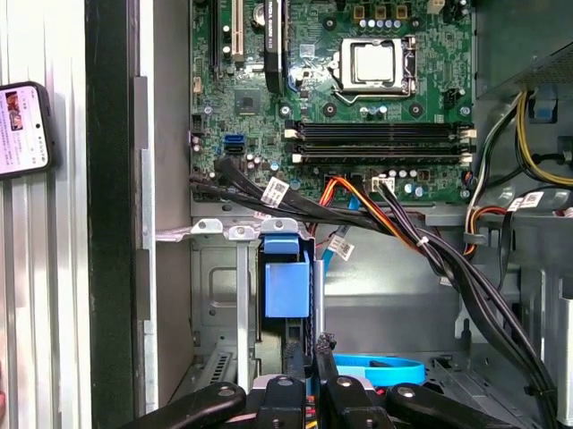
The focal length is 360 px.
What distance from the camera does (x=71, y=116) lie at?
0.320m

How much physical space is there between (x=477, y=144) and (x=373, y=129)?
10.0 cm

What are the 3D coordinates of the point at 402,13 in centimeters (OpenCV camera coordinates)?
(10.0, -17.6, 30.2)

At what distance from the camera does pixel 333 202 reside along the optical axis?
1.015 feet

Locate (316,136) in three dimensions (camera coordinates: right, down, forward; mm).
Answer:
(25, -69, 296)

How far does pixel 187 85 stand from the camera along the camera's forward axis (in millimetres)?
300

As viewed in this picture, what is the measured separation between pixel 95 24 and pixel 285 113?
0.574ft

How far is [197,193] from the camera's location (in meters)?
0.292

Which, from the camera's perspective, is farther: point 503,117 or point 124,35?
point 503,117

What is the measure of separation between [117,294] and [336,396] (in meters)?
0.101

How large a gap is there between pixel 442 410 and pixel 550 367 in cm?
16.7

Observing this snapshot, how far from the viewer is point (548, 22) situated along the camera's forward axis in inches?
9.05

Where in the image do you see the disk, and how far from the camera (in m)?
(286, 281), 0.168 m

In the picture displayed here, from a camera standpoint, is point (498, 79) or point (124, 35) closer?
point (124, 35)

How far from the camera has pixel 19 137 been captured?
1.009 feet

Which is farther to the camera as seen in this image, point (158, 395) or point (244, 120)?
point (244, 120)

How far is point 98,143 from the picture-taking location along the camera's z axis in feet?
0.486

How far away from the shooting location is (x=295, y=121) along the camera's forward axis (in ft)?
0.953
